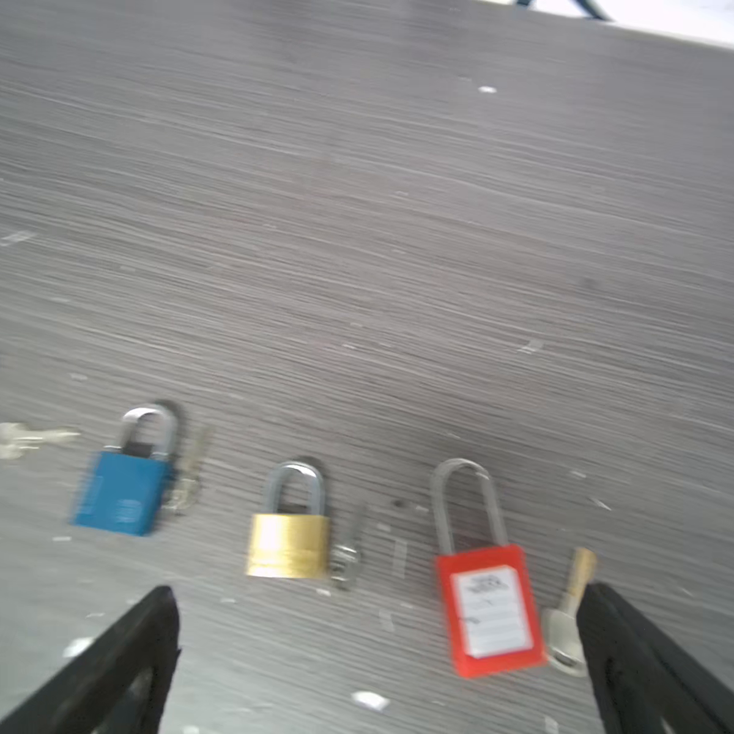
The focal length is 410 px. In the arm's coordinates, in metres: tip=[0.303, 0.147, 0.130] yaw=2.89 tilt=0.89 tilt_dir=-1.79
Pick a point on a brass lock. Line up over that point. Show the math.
Brass lock: pixel (289, 540)
Where the gripper would land: (388, 585)
Error right in the image ≈ -0.048 m
Error up in the image ≈ 0.020 m
Image right, in the arm's axes = (cos(yaw), sin(yaw)) = (cos(2.89), sin(2.89)) = (-0.969, 0.249)
Image up, in the arm's axes = (-sin(yaw), cos(yaw)) = (-0.249, -0.969)
Move = error right × image right + error up × image up = -0.048 × (-0.969, 0.249) + 0.020 × (-0.249, -0.969) = (0.042, -0.031) m
Goal = tip + move = (0.303, 0.147) + (0.042, -0.031) = (0.345, 0.116) m
Length of the move = √(0.042² + (-0.031)²) = 0.052 m
Lined up already (within 0.02 m)? 0.052 ≥ 0.02, so no
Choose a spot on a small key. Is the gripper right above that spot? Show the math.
Small key: pixel (350, 552)
Where the gripper would land: (388, 585)
Error right in the image ≈ -0.019 m
Error up in the image ≈ 0.015 m
Image right, in the arm's axes = (cos(yaw), sin(yaw)) = (cos(2.89), sin(2.89)) = (-0.969, 0.249)
Image up, in the arm's axes = (-sin(yaw), cos(yaw)) = (-0.249, -0.969)
Move = error right × image right + error up × image up = -0.019 × (-0.969, 0.249) + 0.015 × (-0.249, -0.969) = (0.015, -0.019) m
Goal = tip + move = (0.303, 0.147) + (0.015, -0.019) = (0.318, 0.128) m
Length of the move = √(0.015² + (-0.019)²) = 0.024 m
Lined up (within 0.02 m)? 0.024 ≥ 0.02, so no
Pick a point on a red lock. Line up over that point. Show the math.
Red lock: pixel (489, 604)
Where the gripper would land: (388, 585)
Error right in the image ≈ 0.045 m
Error up in the image ≈ -0.007 m
Image right, in the arm's axes = (cos(yaw), sin(yaw)) = (cos(2.89), sin(2.89)) = (-0.969, 0.249)
Image up, in the arm's axes = (-sin(yaw), cos(yaw)) = (-0.249, -0.969)
Move = error right × image right + error up × image up = 0.045 × (-0.969, 0.249) + (-0.007) × (-0.249, -0.969) = (-0.042, 0.018) m
Goal = tip + move = (0.303, 0.147) + (-0.042, 0.018) = (0.261, 0.165) m
Length of the move = √((-0.042)² + 0.018²) = 0.046 m
Lined up already (within 0.02 m)? 0.046 ≥ 0.02, so no
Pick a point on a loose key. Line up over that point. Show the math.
Loose key: pixel (32, 438)
Where the gripper would land: (388, 585)
Error right in the image ≈ -0.197 m
Error up in the image ≈ 0.070 m
Image right, in the arm's axes = (cos(yaw), sin(yaw)) = (cos(2.89), sin(2.89)) = (-0.969, 0.249)
Image up, in the arm's axes = (-sin(yaw), cos(yaw)) = (-0.249, -0.969)
Move = error right × image right + error up × image up = -0.197 × (-0.969, 0.249) + 0.070 × (-0.249, -0.969) = (0.173, -0.117) m
Goal = tip + move = (0.303, 0.147) + (0.173, -0.117) = (0.476, 0.030) m
Length of the move = √(0.173² + (-0.117)²) = 0.209 m
Lined up already (within 0.02 m)? 0.209 ≥ 0.02, so no
